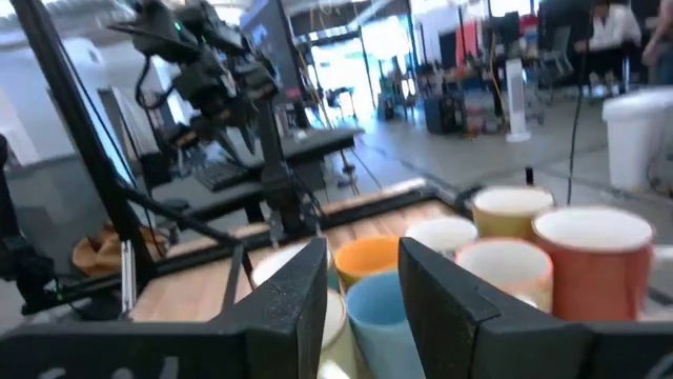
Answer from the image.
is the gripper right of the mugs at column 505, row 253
no

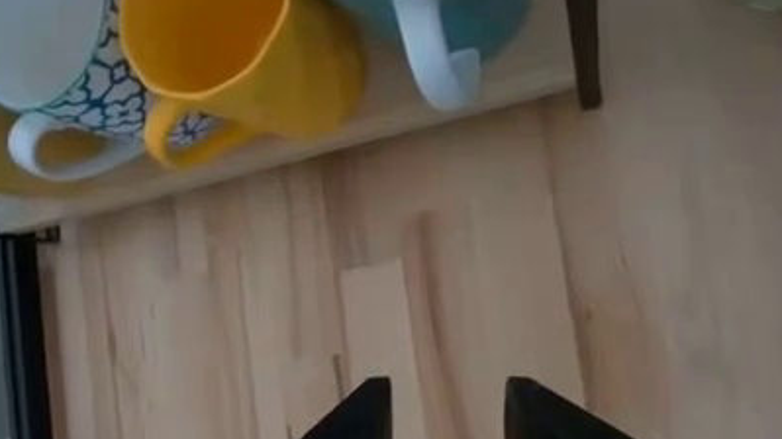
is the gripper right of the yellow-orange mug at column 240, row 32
yes

